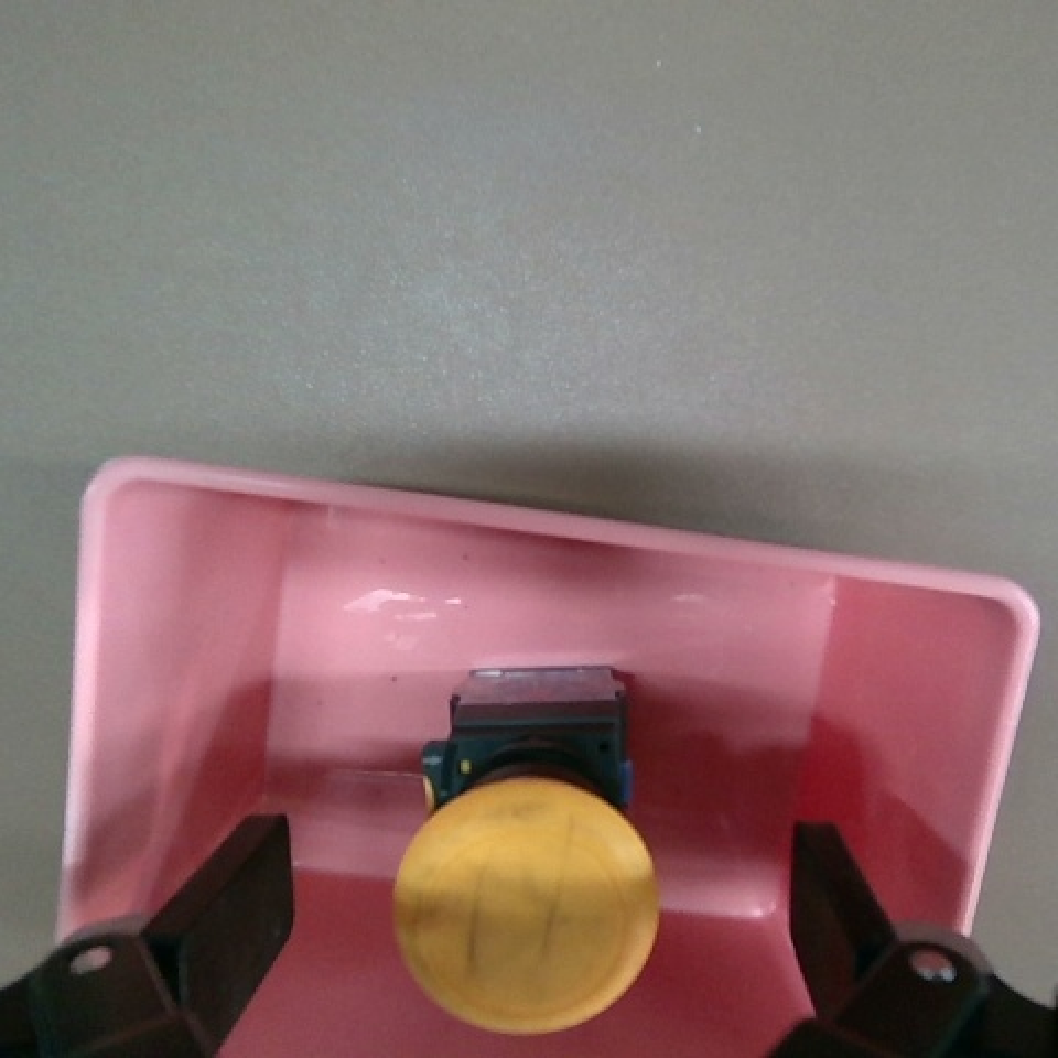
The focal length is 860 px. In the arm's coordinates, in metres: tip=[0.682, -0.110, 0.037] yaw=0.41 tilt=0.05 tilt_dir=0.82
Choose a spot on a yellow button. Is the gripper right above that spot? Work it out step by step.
Yellow button: at (523, 891)
Going straight down, the gripper lands at: (548, 842)
Offset right in the image ≈ -0.003 m
Offset up in the image ≈ 0.011 m (measured parallel to the ground, though from here the point appears below the landing spot)
Image right, in the arm's axes = (cos(yaw), sin(yaw)) = (cos(0.41), sin(0.41)) = (0.917, 0.399)
Image up, in the arm's axes = (-sin(yaw), cos(yaw)) = (-0.399, 0.917)
Move = offset right · image right + offset up · image up = -0.003 · (0.917, 0.399) + 0.011 · (-0.399, 0.917) = (-0.007, 0.009) m
Target = tip + move = (0.682, -0.110) + (-0.007, 0.009) = (0.675, -0.101) m
Length of the move = √((-0.007)² + 0.009²) = 0.011 m
Lined up (within 0.02 m)? 0.011 < 0.02, so yes
